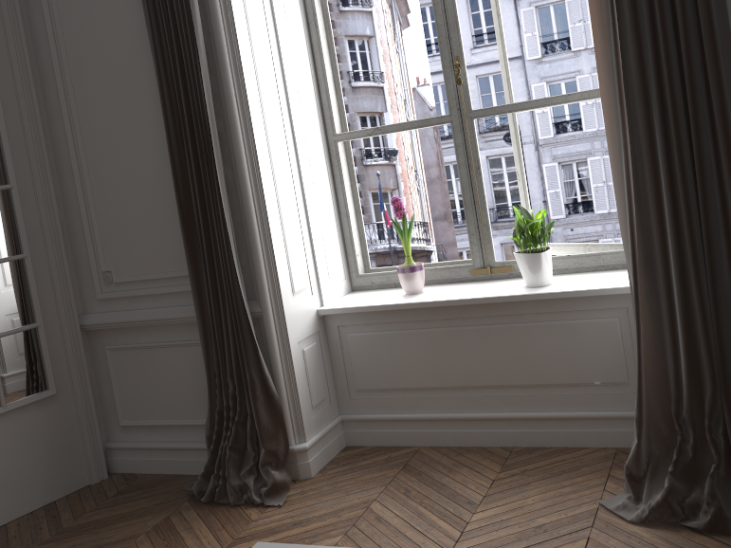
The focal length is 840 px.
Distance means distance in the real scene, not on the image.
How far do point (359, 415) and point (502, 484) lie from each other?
34.6 inches

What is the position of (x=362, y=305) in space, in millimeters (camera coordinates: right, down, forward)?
(-14, 146, 3927)

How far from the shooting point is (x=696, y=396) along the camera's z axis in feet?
9.78

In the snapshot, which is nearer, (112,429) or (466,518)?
(466,518)

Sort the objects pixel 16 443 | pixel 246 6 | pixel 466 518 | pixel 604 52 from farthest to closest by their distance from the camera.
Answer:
pixel 16 443 > pixel 246 6 > pixel 466 518 > pixel 604 52

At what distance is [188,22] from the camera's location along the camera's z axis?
3541mm

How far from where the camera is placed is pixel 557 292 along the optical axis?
354 cm

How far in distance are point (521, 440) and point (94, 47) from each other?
105 inches

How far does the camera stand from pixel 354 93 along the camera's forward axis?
6.94 metres

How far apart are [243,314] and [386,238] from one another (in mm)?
3523

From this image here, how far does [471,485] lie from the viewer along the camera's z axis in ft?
11.4

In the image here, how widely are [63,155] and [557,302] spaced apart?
2460 millimetres

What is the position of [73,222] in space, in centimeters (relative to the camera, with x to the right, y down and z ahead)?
(-146, -26, 414)

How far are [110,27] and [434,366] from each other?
85.8 inches

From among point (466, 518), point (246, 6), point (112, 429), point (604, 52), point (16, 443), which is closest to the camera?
point (604, 52)

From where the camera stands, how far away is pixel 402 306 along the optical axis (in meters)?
3.84

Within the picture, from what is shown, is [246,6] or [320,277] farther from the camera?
[320,277]

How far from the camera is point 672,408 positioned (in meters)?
2.99

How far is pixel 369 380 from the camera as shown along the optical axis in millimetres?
4047

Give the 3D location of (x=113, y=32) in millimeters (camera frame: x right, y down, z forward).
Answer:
(-1179, -1126, 3818)

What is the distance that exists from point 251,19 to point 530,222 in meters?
1.54

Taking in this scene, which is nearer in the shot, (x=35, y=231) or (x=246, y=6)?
(x=246, y=6)

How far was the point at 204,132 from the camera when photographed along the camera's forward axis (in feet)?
11.9
